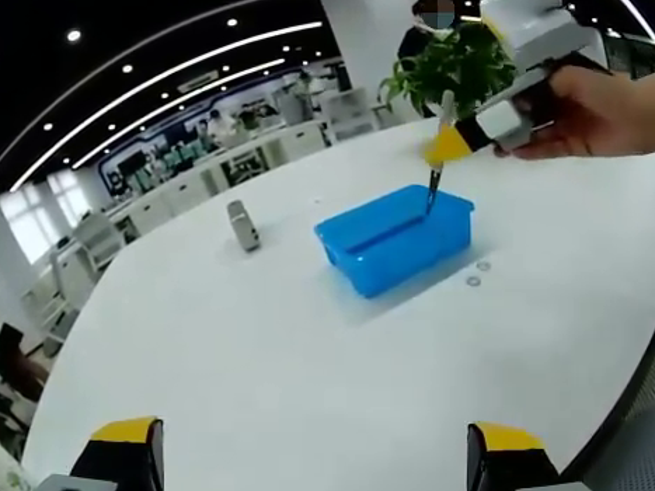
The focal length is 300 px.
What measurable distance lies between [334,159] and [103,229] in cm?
255.4

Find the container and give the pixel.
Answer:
[399,239]

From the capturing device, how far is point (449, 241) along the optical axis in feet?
1.053

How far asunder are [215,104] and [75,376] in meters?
5.192

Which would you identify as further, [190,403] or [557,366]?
[190,403]

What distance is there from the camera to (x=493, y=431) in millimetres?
76

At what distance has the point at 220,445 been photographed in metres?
0.196

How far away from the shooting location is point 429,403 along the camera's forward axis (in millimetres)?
186

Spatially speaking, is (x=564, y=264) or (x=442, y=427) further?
(x=564, y=264)

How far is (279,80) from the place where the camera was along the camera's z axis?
4.662 meters

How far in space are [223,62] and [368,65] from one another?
2777 mm

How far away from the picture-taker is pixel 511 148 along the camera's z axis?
0.192 meters

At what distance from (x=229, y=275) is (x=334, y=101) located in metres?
2.664

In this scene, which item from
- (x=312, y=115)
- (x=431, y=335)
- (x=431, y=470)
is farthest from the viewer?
(x=312, y=115)

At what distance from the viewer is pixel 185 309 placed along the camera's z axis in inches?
16.08

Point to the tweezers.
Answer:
(432, 187)

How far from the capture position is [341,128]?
2731 millimetres

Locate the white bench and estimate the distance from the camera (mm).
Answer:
(275,352), 279 mm

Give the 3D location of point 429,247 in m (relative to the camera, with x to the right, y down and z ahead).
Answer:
(0.112, 0.001, 0.311)

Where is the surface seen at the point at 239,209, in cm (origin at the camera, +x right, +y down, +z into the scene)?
(-15.8, -6.7, 51.5)
